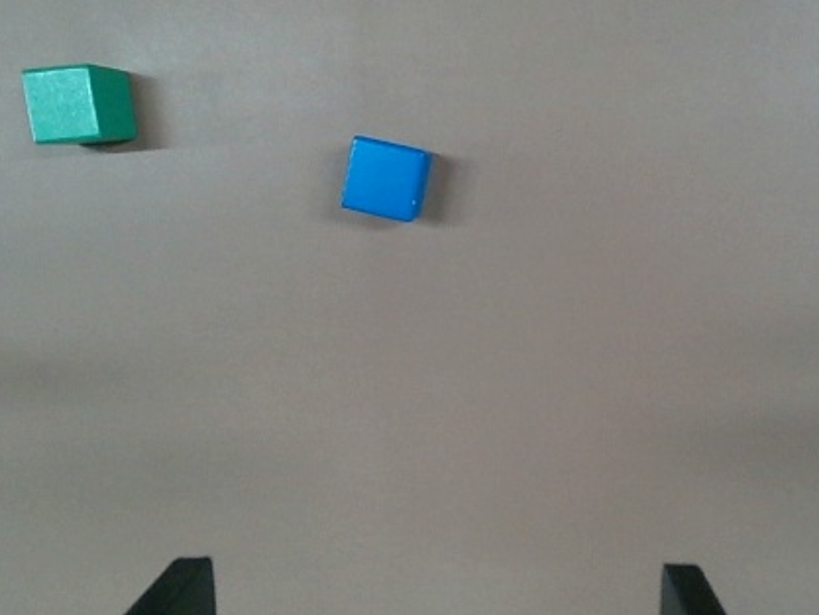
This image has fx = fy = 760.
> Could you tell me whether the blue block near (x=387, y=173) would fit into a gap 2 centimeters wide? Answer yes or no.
no
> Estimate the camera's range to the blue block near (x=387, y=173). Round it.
Roughly 51 centimeters.
